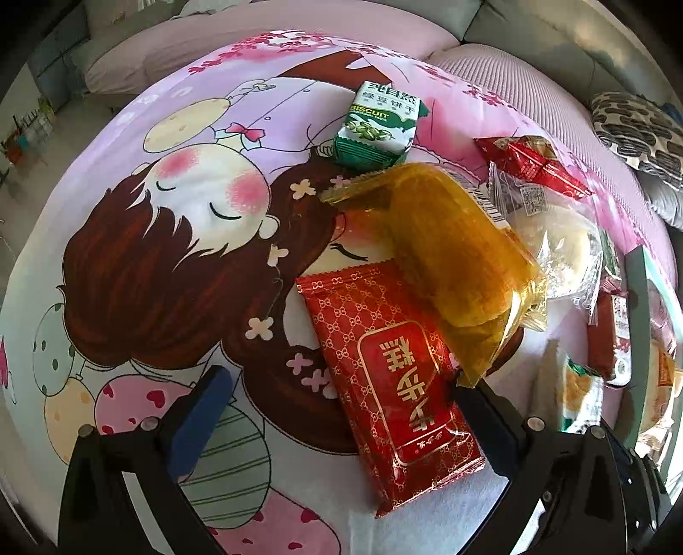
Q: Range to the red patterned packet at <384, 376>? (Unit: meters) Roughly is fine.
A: 0.10 m
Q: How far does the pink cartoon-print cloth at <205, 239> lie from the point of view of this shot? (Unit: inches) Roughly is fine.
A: 5 in
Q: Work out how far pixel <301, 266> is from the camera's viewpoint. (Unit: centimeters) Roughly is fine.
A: 12 cm
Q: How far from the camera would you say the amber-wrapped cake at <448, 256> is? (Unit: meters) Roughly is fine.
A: 0.09 m
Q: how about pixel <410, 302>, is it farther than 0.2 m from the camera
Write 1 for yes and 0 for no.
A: 0
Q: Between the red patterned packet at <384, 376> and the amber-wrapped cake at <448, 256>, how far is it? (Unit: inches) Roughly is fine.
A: 2 in
